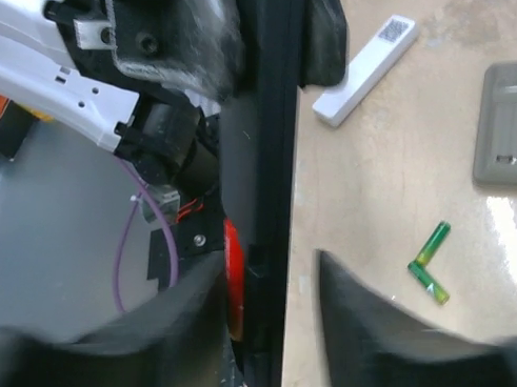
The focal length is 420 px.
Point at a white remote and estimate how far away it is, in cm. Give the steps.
Location: (365, 56)
Endpoints: (322, 119), (410, 20)
Size in the image = √((410 - 322)² + (119 - 20)²) = 132 px
Physical size ≈ 15.2 cm
Depth = focal length × physical size / size in the image = 420 × 15.2 / 132 = 48.4 cm
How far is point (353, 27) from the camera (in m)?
0.529
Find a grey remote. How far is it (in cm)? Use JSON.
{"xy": [508, 124], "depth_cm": 36.6}
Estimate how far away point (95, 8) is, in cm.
13.9
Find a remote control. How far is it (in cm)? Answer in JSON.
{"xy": [267, 161], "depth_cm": 8.7}
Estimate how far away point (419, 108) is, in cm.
43.8
